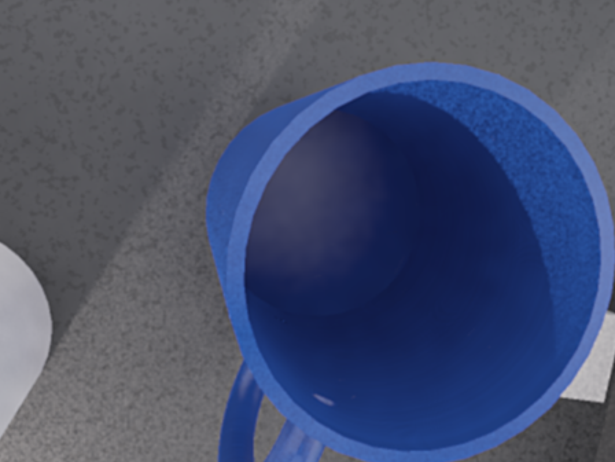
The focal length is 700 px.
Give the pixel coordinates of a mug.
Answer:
[402, 272]

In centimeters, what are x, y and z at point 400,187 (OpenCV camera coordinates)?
(3.2, -1.5, 23.9)

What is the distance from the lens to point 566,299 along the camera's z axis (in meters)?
0.146

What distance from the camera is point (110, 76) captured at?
0.730 feet

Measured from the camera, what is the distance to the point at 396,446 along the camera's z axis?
0.135 meters

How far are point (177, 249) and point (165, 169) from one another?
1.04 inches

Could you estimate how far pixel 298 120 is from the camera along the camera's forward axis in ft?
0.398

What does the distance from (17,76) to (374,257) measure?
127 millimetres

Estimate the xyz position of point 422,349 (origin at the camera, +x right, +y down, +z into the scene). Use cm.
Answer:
(3.1, 3.2, 18.5)

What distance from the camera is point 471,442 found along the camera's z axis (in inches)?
5.31

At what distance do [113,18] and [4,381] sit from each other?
0.115 m

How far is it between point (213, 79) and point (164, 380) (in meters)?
0.101

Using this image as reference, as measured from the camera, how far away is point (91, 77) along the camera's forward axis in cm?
22.2

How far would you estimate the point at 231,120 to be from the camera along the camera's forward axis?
0.756 feet

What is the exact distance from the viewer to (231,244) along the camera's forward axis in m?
0.122
